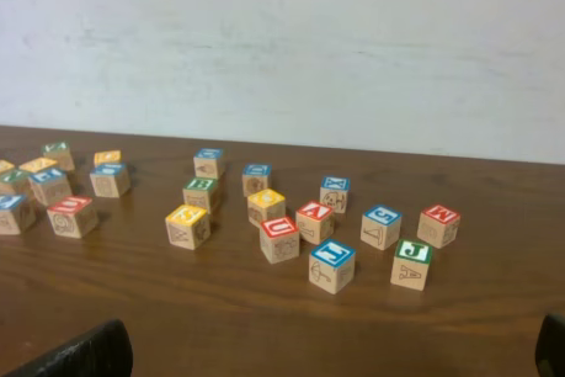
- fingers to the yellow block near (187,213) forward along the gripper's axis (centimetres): 28.1
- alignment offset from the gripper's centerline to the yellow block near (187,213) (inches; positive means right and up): [-5.4, -3.7]
